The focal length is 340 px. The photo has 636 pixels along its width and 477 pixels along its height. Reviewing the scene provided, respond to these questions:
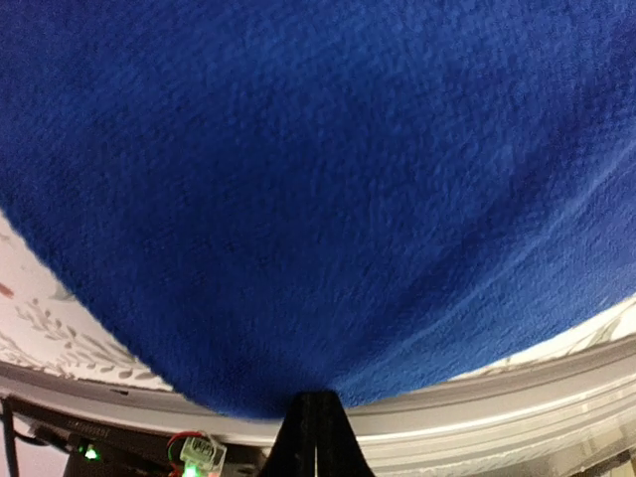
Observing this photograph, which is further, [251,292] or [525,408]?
[525,408]

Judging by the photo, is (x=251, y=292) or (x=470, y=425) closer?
(x=251, y=292)

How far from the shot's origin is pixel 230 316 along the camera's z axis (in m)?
0.071

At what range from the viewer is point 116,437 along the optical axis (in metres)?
0.136

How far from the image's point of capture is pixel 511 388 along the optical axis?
0.115 m

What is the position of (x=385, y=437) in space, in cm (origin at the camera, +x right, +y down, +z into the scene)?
(2.9, 8.4, 12.1)

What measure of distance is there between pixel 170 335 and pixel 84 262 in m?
0.027

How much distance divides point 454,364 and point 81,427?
19.2cm

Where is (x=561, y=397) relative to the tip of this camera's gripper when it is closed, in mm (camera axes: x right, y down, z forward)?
(109, 21, 17)

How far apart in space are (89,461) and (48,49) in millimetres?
191

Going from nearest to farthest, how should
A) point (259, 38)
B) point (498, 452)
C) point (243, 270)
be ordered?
point (259, 38) < point (243, 270) < point (498, 452)

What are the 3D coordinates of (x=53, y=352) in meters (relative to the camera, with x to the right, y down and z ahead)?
(-0.095, 0.043, 0.092)

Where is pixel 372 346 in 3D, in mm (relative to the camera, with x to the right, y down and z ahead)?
(13, 26, 76)

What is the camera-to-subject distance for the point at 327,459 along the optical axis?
0.061m

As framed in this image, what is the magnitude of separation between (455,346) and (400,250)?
0.116ft

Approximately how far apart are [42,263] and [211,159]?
54mm

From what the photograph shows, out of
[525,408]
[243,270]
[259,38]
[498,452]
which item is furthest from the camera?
[498,452]

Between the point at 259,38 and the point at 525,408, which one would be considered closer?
the point at 259,38

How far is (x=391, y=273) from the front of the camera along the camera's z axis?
0.064m

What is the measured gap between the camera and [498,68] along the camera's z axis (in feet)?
0.139

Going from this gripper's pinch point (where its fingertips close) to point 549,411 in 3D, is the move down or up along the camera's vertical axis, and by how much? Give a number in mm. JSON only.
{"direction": "down", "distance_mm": 34}

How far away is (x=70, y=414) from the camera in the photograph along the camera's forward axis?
0.136m

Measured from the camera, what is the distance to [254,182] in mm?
54

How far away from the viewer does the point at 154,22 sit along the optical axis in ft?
0.128

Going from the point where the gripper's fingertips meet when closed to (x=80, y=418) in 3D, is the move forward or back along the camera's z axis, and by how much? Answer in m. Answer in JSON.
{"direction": "forward", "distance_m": 0.042}

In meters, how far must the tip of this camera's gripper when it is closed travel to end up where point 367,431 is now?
0.043
